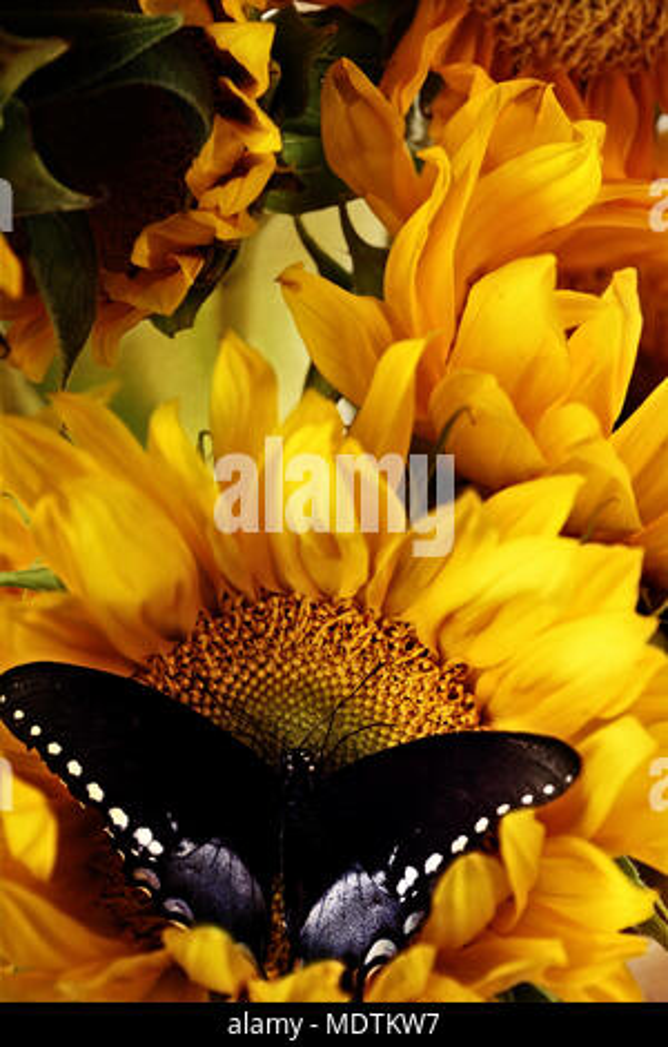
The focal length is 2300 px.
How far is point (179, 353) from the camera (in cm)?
45.7
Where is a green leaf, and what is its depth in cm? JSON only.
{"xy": [65, 277], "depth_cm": 41.5}
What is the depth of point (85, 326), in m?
0.42
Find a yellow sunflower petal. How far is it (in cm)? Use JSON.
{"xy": [121, 562], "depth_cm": 40.0}
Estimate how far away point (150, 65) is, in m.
0.40
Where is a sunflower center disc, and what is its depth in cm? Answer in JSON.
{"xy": [312, 676], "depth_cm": 41.3}
